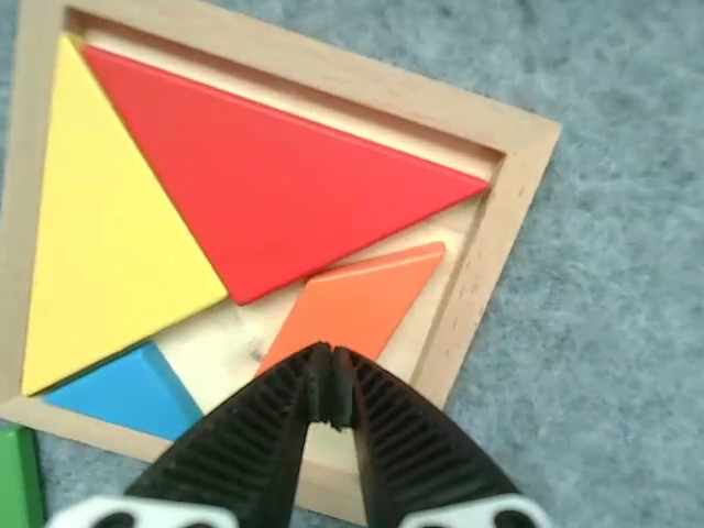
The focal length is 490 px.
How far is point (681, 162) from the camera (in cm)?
11.8
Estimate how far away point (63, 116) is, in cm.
11.4
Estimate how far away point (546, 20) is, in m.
0.112
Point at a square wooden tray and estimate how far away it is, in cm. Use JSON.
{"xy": [458, 129], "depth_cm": 11.1}
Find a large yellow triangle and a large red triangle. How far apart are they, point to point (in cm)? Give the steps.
Large yellow triangle: at (123, 270), depth ≈ 12.3 cm
Large red triangle: at (279, 193), depth ≈ 11.5 cm
Offset in the image plane ≈ 4.4 cm
Depth offset = 12.3 − 11.5 = 0.8 cm
Distance = √(offset in the image plane² + depth offset²) = √(4.4² + 0.8²) = 4.5 cm
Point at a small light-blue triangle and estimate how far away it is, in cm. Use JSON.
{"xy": [135, 393], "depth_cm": 13.4}
